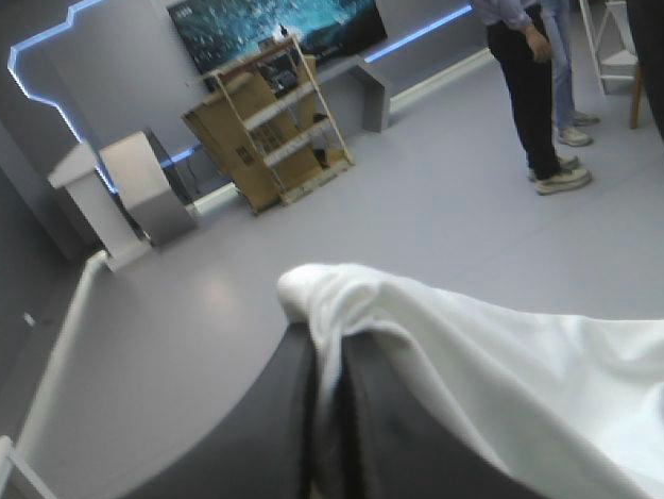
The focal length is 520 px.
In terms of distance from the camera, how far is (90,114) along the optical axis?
468.0cm

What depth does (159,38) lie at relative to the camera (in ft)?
14.810

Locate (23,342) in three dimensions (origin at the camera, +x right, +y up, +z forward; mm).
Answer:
(-2344, -701, 4060)

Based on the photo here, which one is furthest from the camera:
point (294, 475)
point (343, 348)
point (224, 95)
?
point (224, 95)

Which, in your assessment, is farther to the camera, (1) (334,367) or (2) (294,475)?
(1) (334,367)

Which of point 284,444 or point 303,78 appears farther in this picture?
point 303,78

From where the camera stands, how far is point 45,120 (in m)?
4.700

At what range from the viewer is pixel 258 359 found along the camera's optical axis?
2651 mm

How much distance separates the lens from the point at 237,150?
13.950 ft

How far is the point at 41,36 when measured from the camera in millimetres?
4387

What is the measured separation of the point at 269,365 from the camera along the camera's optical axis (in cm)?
9.5

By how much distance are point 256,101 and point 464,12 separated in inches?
101.61

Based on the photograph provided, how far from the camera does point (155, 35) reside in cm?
449.6

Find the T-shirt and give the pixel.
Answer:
(500,376)

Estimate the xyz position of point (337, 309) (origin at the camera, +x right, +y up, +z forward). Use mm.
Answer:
(1, -13, 112)

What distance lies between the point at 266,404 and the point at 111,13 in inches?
200.76

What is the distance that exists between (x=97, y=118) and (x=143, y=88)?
0.506 meters

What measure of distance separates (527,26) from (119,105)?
3.673 metres
